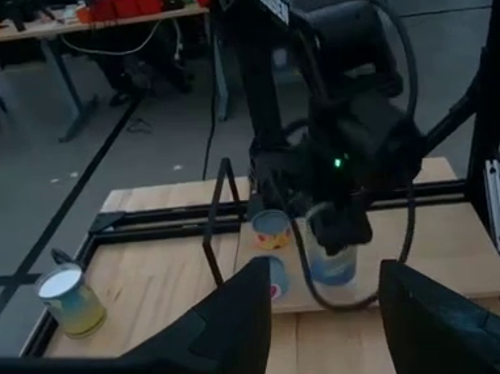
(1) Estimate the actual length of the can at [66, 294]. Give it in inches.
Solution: 4 inches
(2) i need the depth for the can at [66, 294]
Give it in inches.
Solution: 24 inches
